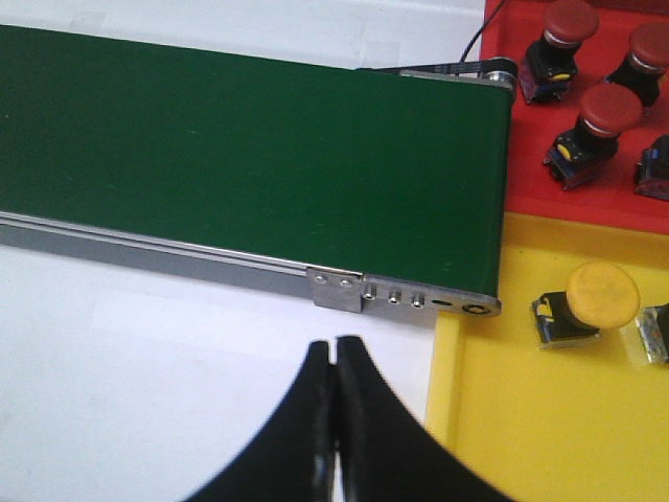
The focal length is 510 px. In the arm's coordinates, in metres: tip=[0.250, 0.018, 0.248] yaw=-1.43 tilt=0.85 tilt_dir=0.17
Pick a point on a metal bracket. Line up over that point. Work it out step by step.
Metal bracket: at (336, 288)
Where the gripper would land: (355, 467)
Offset right in the image ≈ -0.008 m
Offset up in the image ≈ 0.098 m
Image right, in the arm's axes = (cos(yaw), sin(yaw)) = (cos(-1.43), sin(-1.43)) = (0.140, -0.990)
Image up, in the arm's axes = (-sin(yaw), cos(yaw)) = (0.990, 0.140)
Move = offset right × image right + offset up × image up = -0.008 × (0.140, -0.990) + 0.098 × (0.990, 0.140) = (0.096, 0.022) m
Goal = tip + move = (0.250, 0.018) + (0.096, 0.022) = (0.346, 0.040) m
Distance to move = √(0.096² + 0.022²) = 0.098 m
Lined up before the move (within 0.02 m)? 0.098 ≥ 0.02, so no
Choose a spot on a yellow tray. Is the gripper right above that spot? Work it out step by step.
Yellow tray: at (556, 424)
Where the gripper would land: (355, 467)
Offset right in the image ≈ 0.127 m
Offset up in the image ≈ 0.023 m
Image right, in the arm's axes = (cos(yaw), sin(yaw)) = (cos(-1.43), sin(-1.43)) = (0.140, -0.990)
Image up, in the arm's axes = (-sin(yaw), cos(yaw)) = (0.990, 0.140)
Move = offset right × image right + offset up × image up = 0.127 × (0.140, -0.990) + 0.023 × (0.990, 0.140) = (0.041, -0.123) m
Goal = tip + move = (0.250, 0.018) + (0.041, -0.123) = (0.291, -0.105) m
Distance to move = √(0.041² + (-0.123)²) = 0.130 m
Lined up (within 0.02 m)? 0.130 ≥ 0.02, so no
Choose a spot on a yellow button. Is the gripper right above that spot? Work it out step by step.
Yellow button: at (602, 295)
Where the gripper would land: (355, 467)
Offset right in the image ≈ 0.137 m
Offset up in the image ≈ 0.078 m
Image right, in the arm's axes = (cos(yaw), sin(yaw)) = (cos(-1.43), sin(-1.43)) = (0.140, -0.990)
Image up, in the arm's axes = (-sin(yaw), cos(yaw)) = (0.990, 0.140)
Move = offset right × image right + offset up × image up = 0.137 × (0.140, -0.990) + 0.078 × (0.990, 0.140) = (0.096, -0.125) m
Goal = tip + move = (0.250, 0.018) + (0.096, -0.125) = (0.346, -0.107) m
Distance to move = √(0.096² + (-0.125)²) = 0.158 m
Lined up (within 0.02 m)? 0.158 ≥ 0.02, so no
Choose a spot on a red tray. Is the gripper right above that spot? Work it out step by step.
Red tray: at (607, 201)
Where the gripper would land: (355, 467)
Offset right in the image ≈ 0.193 m
Offset up in the image ≈ 0.179 m
Image right, in the arm's axes = (cos(yaw), sin(yaw)) = (cos(-1.43), sin(-1.43)) = (0.140, -0.990)
Image up, in the arm's axes = (-sin(yaw), cos(yaw)) = (0.990, 0.140)
Move = offset right × image right + offset up × image up = 0.193 × (0.140, -0.990) + 0.179 × (0.990, 0.140) = (0.204, -0.166) m
Goal = tip + move = (0.250, 0.018) + (0.204, -0.166) = (0.454, -0.148) m
Distance to move = √(0.204² + (-0.166)²) = 0.263 m
Lined up (within 0.02 m)? 0.263 ≥ 0.02, so no
